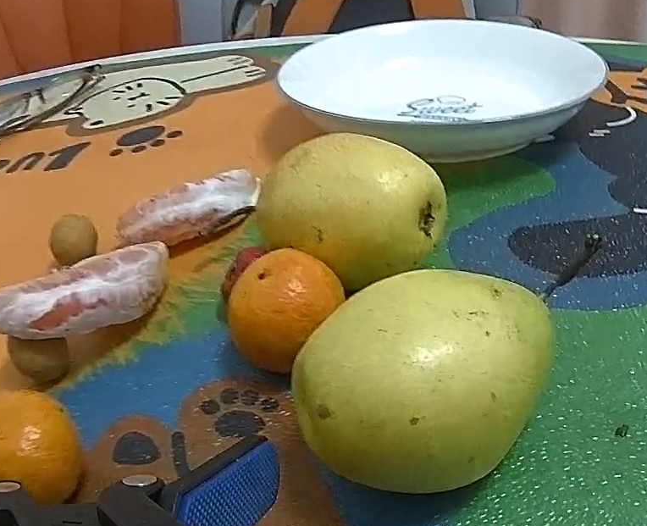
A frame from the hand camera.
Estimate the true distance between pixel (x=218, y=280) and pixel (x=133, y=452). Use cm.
9.4cm
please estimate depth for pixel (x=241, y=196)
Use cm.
Pixel (x=241, y=196) sits about 31.0cm away.
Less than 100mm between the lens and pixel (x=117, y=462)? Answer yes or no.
no
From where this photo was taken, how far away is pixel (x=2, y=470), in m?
I'd say 0.169m.
